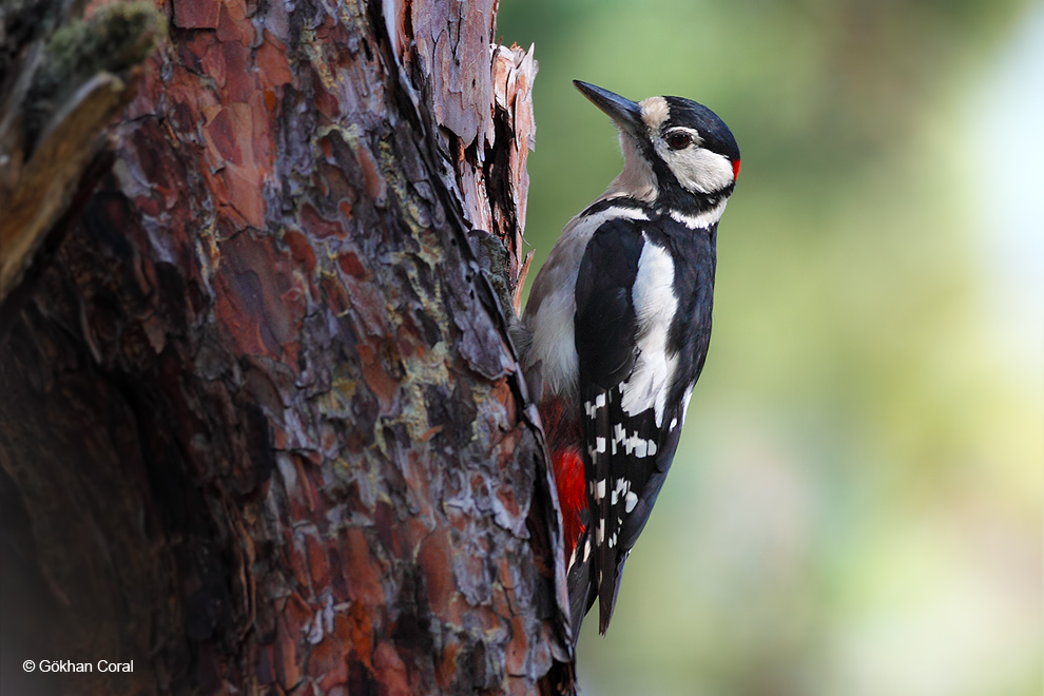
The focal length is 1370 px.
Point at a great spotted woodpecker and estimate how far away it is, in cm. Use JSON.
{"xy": [626, 330], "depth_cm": 49.8}
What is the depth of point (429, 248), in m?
0.373
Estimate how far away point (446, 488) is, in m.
0.364
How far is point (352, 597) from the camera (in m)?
0.354
